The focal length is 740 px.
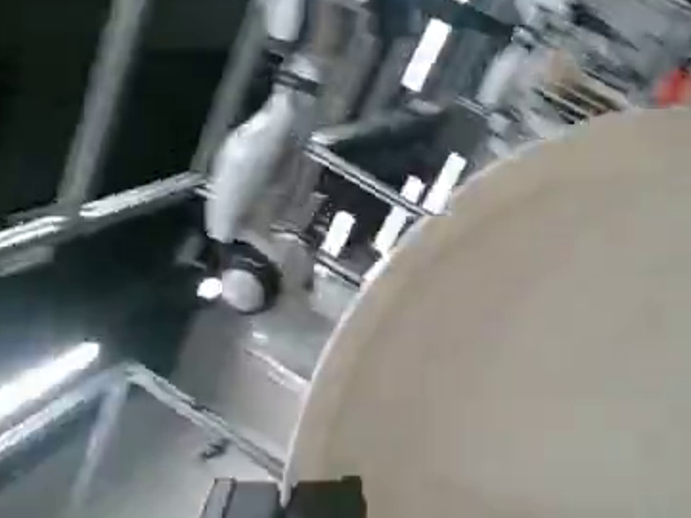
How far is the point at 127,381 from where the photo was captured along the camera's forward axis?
2.10m

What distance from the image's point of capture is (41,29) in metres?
3.20

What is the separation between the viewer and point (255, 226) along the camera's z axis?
3.677 ft

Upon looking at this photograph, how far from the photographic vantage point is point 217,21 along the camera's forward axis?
13.366 feet

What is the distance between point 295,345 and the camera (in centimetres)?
121.1

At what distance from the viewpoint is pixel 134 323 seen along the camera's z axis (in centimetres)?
531.6

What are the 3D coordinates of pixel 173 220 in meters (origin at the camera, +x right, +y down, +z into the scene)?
(-1.246, -0.273, 5.354)

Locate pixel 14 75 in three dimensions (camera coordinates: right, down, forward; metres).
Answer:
(-1.550, -0.859, 3.458)

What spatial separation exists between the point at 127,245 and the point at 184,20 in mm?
1738

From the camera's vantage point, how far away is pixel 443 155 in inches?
263.74

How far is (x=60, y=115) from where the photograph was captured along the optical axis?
385.0 centimetres

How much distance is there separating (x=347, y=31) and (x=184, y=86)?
12.448 ft

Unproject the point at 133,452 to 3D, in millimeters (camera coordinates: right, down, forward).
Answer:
(-1500, 1367, 5152)

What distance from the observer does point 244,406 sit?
557.6cm
